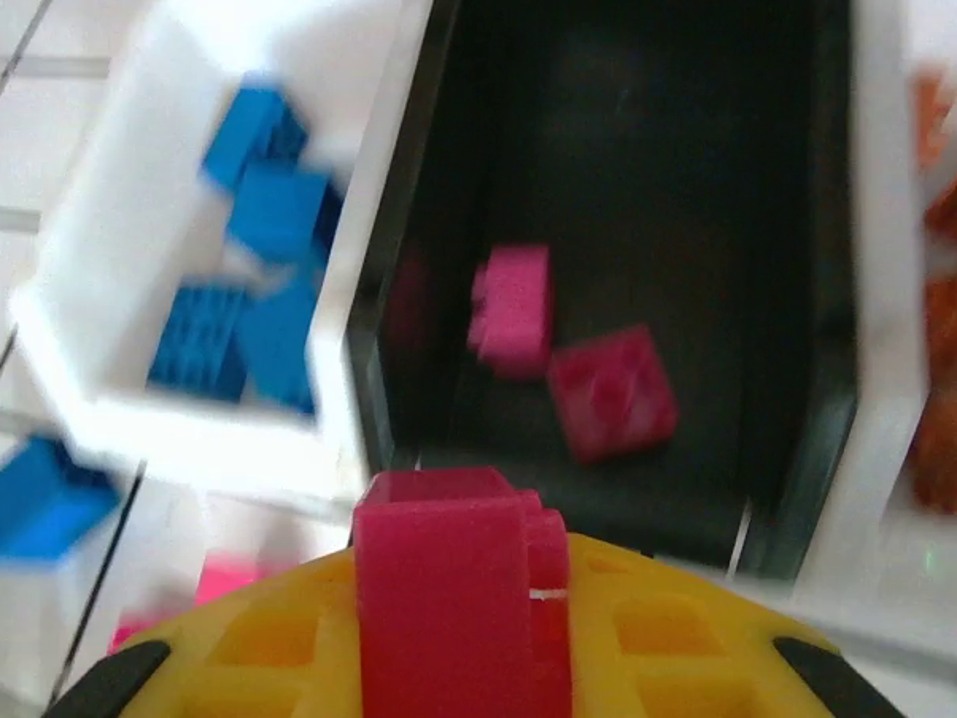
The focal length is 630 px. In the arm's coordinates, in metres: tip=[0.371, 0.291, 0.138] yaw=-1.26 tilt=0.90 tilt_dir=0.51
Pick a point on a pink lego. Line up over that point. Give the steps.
Pink lego: pixel (442, 552)
Where the gripper would land: (463, 575)
Gap right in the picture ≈ 0.005 m (measured parallel to the ground, though from here the point appears left of the landing spot)
Gap up in the picture ≈ 0.000 m
Picture right, in the arm's axes = (cos(yaw), sin(yaw)) = (cos(-1.26), sin(-1.26)) = (0.306, -0.952)
Picture up, in the arm's axes = (-sin(yaw), cos(yaw)) = (0.952, 0.306)
Move = gap right × picture right + gap up × picture up = 0.005 × (0.306, -0.952) + 0.000 × (0.952, 0.306) = (0.002, -0.005) m
Target = tip + move = (0.371, 0.291) + (0.002, -0.005) = (0.373, 0.286) m
Distance to move = √(0.002² + (-0.005)²) = 0.005 m
Lined up before the move (within 0.02 m)? 0.005 < 0.02, so yes
